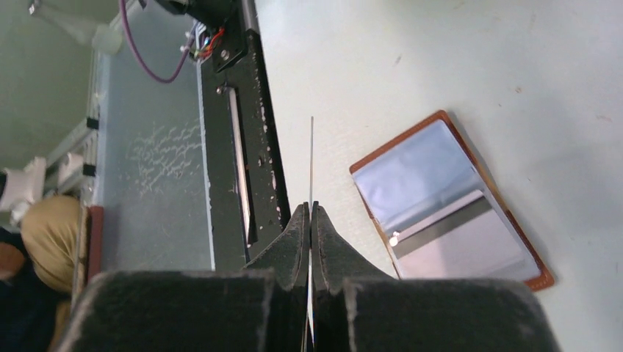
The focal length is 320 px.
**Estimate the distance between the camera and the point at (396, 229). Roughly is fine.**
283 millimeters

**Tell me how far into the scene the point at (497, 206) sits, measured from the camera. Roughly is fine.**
234 millimeters

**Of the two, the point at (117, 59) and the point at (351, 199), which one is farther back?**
the point at (117, 59)

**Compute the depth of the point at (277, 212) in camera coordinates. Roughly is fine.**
375 millimeters

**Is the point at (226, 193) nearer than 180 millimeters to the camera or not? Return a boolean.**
false

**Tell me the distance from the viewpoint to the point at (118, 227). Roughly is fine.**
593 millimeters

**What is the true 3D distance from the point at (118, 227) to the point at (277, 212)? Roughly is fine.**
396 millimeters

